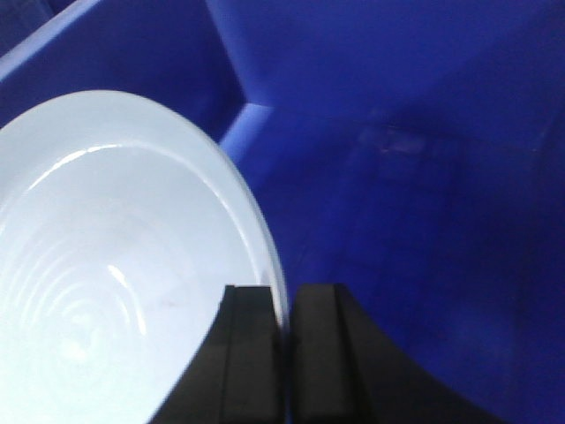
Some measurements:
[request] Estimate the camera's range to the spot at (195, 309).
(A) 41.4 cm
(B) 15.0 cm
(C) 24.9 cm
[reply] B
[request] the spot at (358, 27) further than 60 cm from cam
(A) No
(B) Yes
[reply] A
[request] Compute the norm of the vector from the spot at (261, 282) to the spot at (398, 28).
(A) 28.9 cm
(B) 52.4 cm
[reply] A
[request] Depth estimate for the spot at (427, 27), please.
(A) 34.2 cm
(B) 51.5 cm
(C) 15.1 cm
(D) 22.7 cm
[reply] A
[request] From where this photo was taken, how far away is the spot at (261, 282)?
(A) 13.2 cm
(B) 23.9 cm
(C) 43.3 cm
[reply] A
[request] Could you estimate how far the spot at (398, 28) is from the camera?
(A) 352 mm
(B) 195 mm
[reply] A
